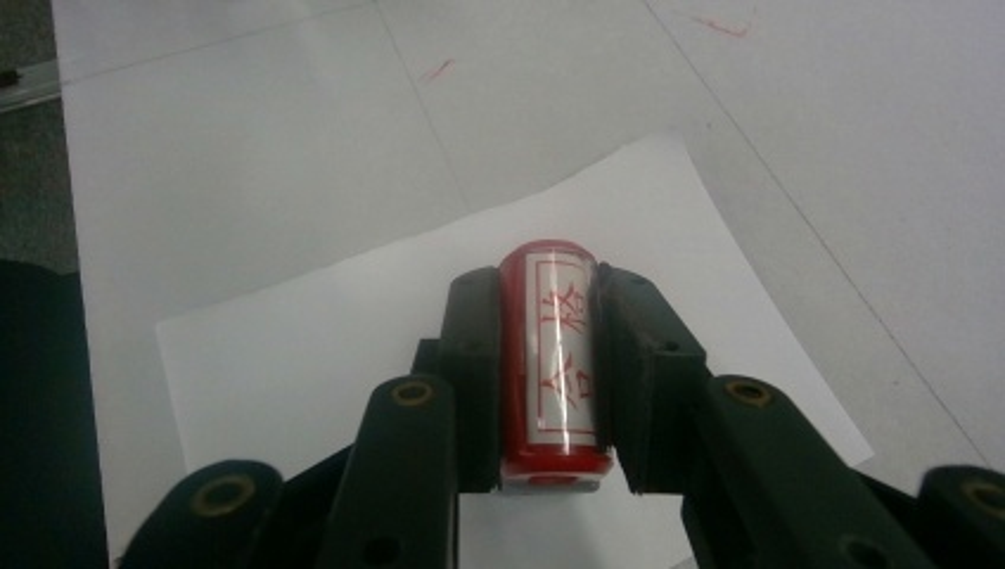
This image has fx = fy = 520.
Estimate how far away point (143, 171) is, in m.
0.15
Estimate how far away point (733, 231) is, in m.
0.15
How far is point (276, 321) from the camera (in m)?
0.14
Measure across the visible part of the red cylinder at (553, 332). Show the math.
True size ≈ 4.8 cm
Endpoints: (552, 240), (557, 489)
Size in pixels = √((557 - 552)² + (489 - 240)²) = 249 px
